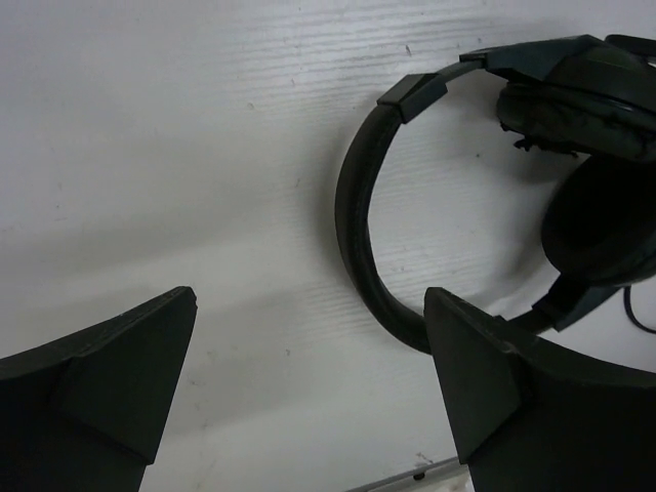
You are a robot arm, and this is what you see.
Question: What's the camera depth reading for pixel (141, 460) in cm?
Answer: around 10.5 centimetres

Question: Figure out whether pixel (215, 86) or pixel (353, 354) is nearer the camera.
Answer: pixel (215, 86)

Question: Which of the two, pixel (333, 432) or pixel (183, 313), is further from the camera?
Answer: pixel (333, 432)

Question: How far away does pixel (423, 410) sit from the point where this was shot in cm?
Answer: around 27.5 centimetres

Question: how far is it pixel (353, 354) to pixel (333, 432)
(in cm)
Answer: around 5.6 centimetres

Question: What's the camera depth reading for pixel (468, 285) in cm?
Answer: around 25.9 centimetres

